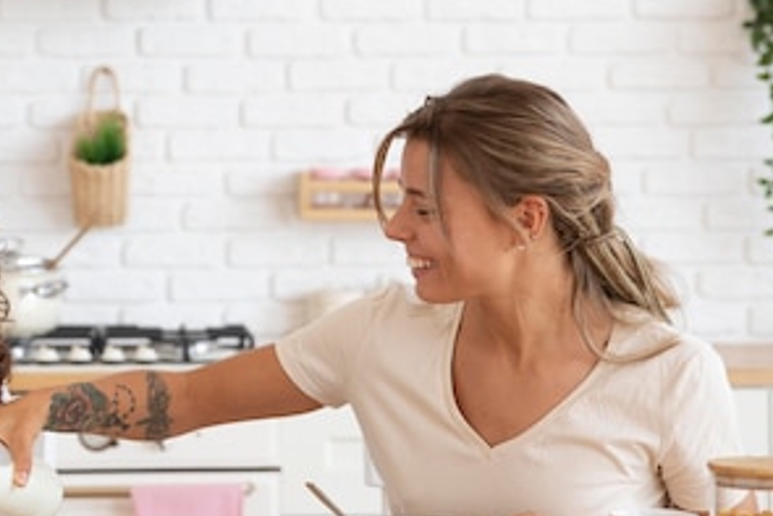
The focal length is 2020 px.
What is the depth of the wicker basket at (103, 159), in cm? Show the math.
Edges: (100, 65), (99, 229)
True size ≈ 36.4 cm
Apparent size = √((100 − 99)² + (229 − 65)²) = 164 px
Depth = focal length × true size ÷ apparent size = 2020 × 36.4 ÷ 164 = 448.3 cm
